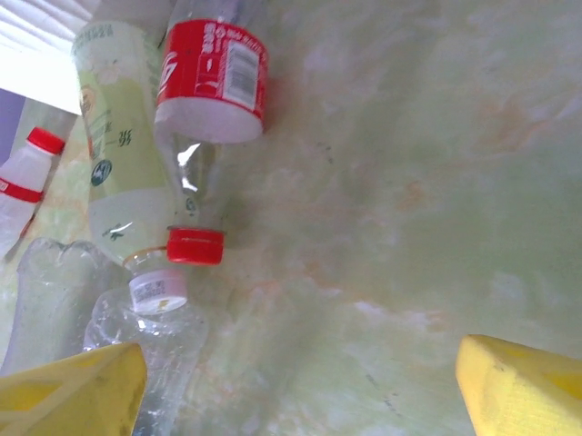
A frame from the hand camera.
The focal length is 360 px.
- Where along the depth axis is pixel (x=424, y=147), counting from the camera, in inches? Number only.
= 6.6
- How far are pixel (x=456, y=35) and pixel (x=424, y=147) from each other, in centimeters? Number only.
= 5.7
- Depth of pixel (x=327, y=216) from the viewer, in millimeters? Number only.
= 189
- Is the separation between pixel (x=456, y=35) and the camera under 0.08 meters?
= No.
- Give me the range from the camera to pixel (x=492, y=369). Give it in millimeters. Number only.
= 76
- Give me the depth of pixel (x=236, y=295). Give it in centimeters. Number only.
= 21.3
